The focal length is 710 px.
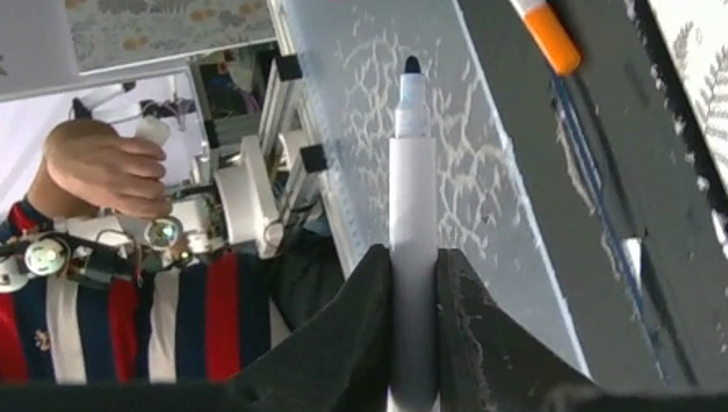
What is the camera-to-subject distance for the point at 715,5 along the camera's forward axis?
0.220m

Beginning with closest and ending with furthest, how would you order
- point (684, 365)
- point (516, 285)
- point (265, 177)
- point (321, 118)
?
point (684, 365)
point (516, 285)
point (321, 118)
point (265, 177)

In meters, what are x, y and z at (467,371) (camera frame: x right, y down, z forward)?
(0.012, 0.019, 0.081)

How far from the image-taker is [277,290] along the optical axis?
108.3 cm

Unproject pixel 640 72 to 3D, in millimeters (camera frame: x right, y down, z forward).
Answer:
(106, -51, 262)

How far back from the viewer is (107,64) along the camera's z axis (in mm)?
2194

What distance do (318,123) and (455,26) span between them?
37.6 cm

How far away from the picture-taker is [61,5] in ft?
7.146

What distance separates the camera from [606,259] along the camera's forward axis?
30.9cm

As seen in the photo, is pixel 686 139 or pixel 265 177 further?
pixel 265 177

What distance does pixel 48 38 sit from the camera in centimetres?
218.2

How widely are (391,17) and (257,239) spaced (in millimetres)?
599

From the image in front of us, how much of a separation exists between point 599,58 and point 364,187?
1.250 ft

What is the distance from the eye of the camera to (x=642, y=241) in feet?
0.935

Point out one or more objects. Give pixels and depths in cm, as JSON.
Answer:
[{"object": "white pen", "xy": [409, 177], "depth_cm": 13.4}]

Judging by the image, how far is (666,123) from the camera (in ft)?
0.838

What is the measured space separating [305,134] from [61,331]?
1.548 ft

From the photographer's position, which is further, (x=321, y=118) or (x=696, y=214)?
(x=321, y=118)
